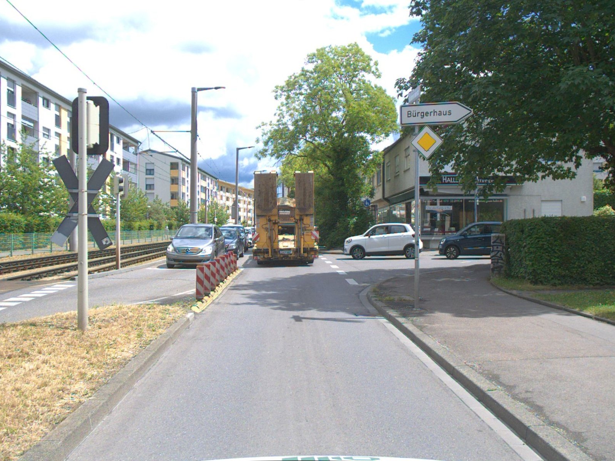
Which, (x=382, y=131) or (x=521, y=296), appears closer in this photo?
(x=521, y=296)

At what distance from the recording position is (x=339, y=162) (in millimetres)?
40304

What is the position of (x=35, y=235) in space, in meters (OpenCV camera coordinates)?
(-17.27, 0.31, 39.22)

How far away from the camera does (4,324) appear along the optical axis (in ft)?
27.0

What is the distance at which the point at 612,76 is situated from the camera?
513 inches

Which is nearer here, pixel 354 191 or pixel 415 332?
pixel 415 332

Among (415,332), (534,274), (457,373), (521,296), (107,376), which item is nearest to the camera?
(107,376)

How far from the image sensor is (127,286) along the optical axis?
15471mm

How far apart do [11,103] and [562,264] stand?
49909 millimetres

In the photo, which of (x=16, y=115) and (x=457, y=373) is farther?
(x=16, y=115)

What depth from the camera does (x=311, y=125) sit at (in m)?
36.7

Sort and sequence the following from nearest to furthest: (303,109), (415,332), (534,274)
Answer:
(415,332) < (534,274) < (303,109)

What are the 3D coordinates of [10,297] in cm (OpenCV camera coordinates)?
(-625, 134, 1296)

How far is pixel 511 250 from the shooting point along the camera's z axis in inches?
599

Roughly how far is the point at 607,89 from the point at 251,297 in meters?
8.22

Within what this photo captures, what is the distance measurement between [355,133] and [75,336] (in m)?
30.2

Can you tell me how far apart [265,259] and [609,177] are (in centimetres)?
1216

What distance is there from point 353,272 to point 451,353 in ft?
43.8

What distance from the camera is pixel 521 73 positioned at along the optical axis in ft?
44.0

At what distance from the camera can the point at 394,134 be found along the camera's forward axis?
142ft

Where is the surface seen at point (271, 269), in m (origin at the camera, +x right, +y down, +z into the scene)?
(-1.31, 1.36, 22.80)

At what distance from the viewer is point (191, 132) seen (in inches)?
1512

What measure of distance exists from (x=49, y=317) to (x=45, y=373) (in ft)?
11.3
